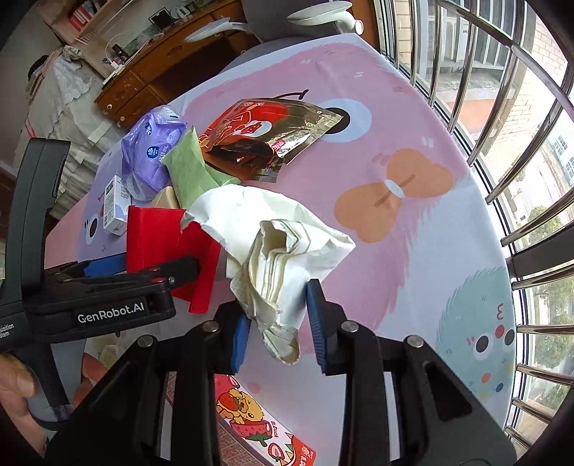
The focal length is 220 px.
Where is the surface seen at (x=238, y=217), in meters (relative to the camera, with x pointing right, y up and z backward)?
(-0.023, 0.005, -0.117)

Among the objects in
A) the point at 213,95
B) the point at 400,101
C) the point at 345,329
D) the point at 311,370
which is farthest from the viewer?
the point at 213,95

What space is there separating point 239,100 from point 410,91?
238mm

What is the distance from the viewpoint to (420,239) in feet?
0.498

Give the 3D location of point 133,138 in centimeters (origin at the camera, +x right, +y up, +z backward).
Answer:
(-22.6, 13.4, -26.0)

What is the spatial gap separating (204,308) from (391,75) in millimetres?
354

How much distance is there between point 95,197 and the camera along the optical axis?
1.253 ft

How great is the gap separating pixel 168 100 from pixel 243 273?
1459 millimetres

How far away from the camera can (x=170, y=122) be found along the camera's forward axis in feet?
0.957

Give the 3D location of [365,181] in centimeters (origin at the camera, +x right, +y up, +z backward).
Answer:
(7.4, 4.0, -18.3)

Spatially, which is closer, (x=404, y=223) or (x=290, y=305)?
(x=290, y=305)

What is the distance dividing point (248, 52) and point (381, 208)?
0.985 meters

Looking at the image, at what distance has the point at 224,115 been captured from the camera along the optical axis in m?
0.270

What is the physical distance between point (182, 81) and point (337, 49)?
1152 mm

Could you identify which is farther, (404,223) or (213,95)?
(213,95)

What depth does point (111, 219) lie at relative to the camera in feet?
0.814

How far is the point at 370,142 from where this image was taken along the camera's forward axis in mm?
195

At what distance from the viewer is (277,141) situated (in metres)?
0.186

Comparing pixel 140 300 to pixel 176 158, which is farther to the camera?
pixel 176 158

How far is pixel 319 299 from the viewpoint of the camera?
0.325 ft

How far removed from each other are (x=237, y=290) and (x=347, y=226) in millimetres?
109

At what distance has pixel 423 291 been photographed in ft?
0.453

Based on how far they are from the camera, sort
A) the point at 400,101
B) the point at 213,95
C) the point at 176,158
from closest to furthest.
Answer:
the point at 400,101 < the point at 176,158 < the point at 213,95
